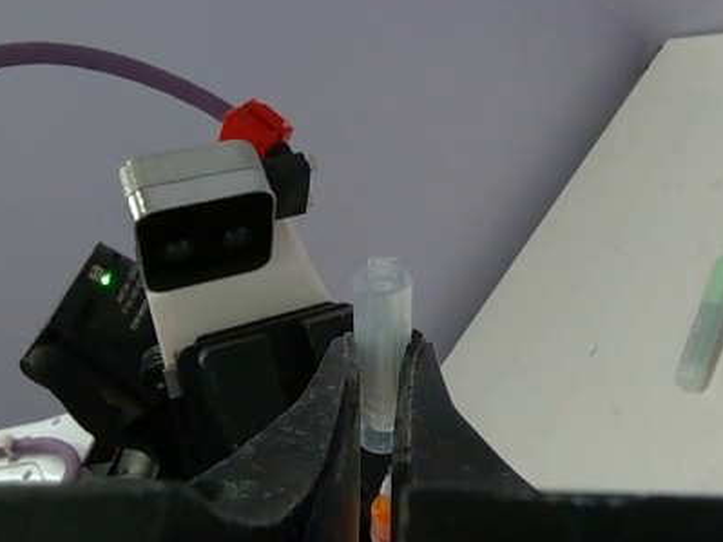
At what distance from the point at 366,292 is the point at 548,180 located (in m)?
0.83

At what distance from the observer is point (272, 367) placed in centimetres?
21.9

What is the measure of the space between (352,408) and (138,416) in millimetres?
221

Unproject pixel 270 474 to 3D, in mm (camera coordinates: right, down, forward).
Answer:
(-10, 23, 80)

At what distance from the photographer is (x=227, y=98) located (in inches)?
30.97

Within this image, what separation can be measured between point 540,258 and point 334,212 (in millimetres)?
249

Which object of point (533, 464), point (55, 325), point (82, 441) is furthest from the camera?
point (533, 464)

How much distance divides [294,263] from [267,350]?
0.123 feet

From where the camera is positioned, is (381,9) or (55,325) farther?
(381,9)

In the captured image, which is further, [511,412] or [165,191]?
[511,412]

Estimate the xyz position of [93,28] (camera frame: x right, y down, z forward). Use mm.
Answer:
(-270, -245, 736)

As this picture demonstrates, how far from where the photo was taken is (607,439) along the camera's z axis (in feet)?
1.95

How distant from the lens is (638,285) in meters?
0.67

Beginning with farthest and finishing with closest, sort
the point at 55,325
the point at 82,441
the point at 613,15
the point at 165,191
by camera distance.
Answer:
the point at 613,15
the point at 82,441
the point at 55,325
the point at 165,191

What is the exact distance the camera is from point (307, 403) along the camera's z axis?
107mm

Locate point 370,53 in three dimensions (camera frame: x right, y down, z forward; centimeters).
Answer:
(1.1, -25.0, 81.9)

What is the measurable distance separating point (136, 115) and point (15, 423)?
35.6cm

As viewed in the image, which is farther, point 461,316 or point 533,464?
point 461,316

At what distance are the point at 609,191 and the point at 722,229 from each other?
0.610 feet

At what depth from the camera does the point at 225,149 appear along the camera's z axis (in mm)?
220

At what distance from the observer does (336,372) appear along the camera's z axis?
12.1 cm

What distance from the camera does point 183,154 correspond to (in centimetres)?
21.7

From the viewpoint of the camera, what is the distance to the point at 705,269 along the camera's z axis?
60.5 cm
